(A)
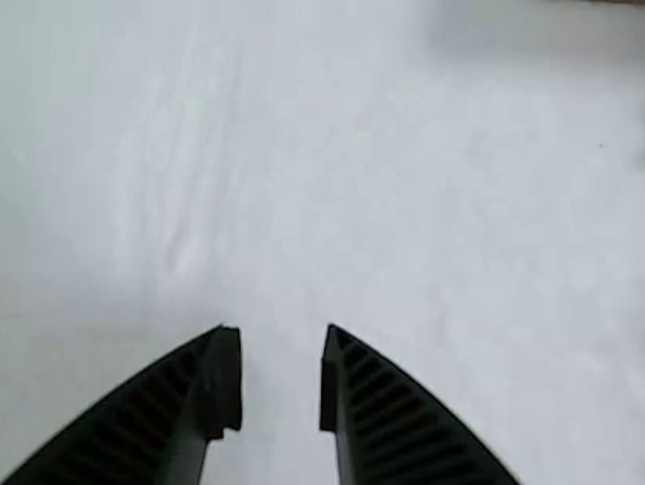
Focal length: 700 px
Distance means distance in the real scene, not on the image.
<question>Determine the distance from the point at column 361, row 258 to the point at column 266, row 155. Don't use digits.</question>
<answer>Four centimetres.</answer>
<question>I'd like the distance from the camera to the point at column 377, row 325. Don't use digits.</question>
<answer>Eighteen centimetres.</answer>
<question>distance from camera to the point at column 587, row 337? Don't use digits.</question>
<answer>Eighteen centimetres.</answer>
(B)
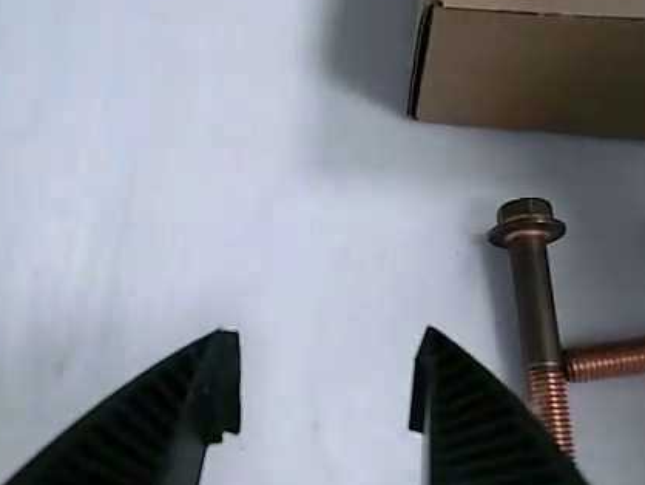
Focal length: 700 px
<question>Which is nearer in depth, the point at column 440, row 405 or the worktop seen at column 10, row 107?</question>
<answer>The point at column 440, row 405.</answer>
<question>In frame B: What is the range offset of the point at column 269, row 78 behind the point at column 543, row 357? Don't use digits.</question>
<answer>Six centimetres.</answer>
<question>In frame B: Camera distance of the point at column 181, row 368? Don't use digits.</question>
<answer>Twelve centimetres.</answer>
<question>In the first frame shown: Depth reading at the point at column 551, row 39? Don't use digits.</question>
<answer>Twenty-two centimetres.</answer>
